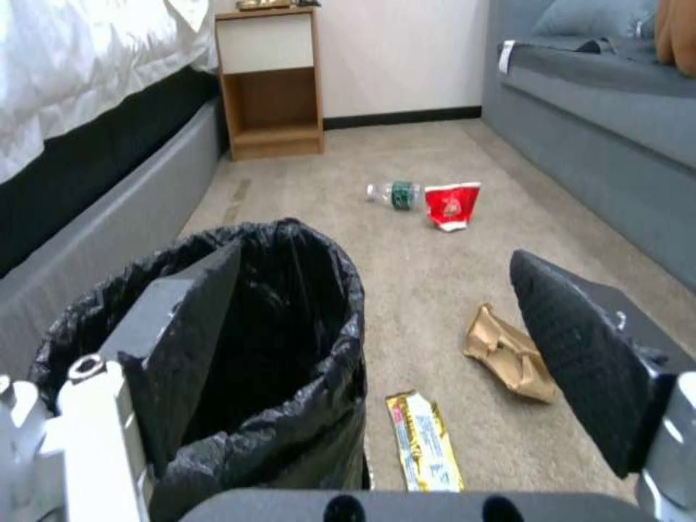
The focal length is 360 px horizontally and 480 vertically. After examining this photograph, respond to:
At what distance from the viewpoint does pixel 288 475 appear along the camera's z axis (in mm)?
217

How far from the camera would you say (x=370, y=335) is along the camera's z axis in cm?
69.9

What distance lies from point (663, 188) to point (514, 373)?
536 mm

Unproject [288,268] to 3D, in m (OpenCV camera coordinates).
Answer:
(-0.066, 0.007, 0.404)

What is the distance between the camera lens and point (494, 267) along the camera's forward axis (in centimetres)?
85.0

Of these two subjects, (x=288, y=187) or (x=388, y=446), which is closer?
(x=388, y=446)

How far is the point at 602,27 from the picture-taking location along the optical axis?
1188 mm

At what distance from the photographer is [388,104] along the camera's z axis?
1.827 metres

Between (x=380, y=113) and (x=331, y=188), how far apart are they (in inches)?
28.80

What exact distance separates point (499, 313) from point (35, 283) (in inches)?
32.21

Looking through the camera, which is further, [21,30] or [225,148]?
[225,148]

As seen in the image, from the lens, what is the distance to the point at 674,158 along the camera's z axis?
73.0cm

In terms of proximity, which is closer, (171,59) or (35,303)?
(35,303)

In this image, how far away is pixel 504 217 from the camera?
103.6cm

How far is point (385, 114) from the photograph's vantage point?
6.043ft

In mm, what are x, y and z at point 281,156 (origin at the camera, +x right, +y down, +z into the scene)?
(-287, -340, 1556)

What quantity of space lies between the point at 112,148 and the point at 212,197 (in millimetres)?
432

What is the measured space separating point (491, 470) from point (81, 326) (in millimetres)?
503

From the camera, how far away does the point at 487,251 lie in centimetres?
90.7

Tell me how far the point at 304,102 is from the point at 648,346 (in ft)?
5.952

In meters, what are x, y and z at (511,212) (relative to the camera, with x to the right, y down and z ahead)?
(0.491, -0.108, 1.058)

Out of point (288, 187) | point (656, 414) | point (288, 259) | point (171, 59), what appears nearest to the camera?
point (656, 414)

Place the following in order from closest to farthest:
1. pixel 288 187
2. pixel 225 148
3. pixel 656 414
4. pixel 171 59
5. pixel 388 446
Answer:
pixel 656 414
pixel 388 446
pixel 171 59
pixel 288 187
pixel 225 148
